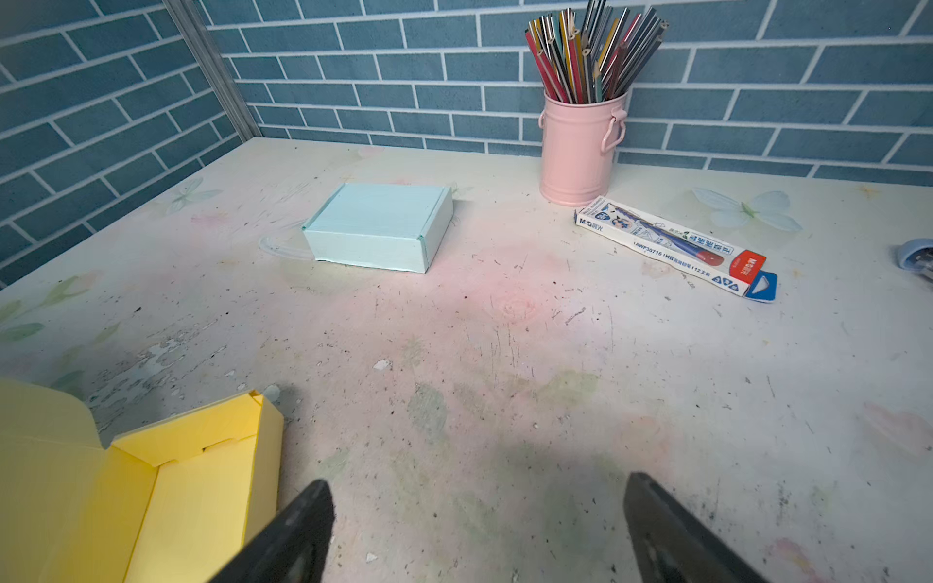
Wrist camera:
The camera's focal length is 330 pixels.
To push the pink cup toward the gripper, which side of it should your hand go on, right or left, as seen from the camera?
Right.
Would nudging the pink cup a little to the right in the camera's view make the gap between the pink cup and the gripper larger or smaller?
Larger.
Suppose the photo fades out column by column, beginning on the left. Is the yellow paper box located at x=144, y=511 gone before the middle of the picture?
Yes.
